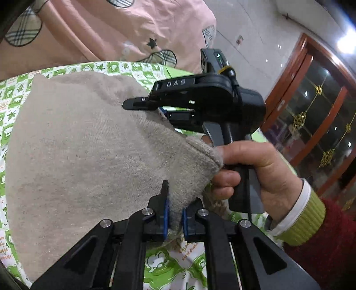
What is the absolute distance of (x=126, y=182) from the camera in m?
0.137

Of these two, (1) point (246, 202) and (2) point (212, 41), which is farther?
(2) point (212, 41)

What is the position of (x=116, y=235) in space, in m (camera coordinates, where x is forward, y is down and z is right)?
(0.060, 0.047, -0.033)

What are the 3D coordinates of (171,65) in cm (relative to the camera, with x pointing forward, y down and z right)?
(50.3, -35.4, -1.7)

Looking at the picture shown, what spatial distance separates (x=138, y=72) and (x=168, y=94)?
0.319m

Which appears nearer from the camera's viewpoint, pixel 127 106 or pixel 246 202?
pixel 246 202

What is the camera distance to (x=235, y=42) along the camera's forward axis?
0.905 m

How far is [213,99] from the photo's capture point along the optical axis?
0.399 feet

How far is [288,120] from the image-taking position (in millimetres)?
1676

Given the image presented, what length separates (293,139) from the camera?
1.665m

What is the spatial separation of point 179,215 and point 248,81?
5.423 ft

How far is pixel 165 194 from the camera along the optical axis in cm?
9.5

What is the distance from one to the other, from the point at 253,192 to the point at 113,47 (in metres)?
0.480

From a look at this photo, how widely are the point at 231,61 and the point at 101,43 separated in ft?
4.015

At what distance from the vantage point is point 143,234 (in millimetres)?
61

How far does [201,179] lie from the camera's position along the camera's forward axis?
8.7 cm

